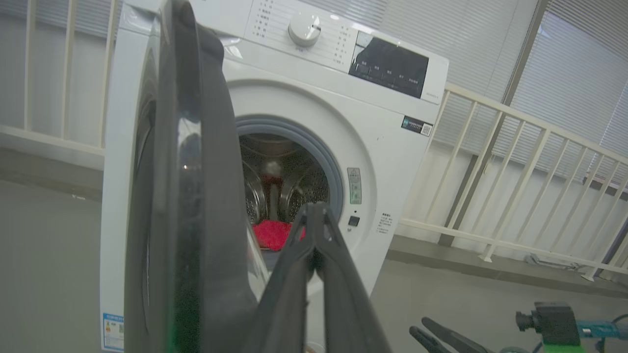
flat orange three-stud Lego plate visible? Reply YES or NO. NO
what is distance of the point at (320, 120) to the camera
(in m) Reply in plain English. Roughly 0.45 m from the viewpoint.
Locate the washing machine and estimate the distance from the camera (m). (382, 147), 0.46 m
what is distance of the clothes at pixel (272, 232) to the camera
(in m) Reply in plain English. Its depth is about 0.59 m.
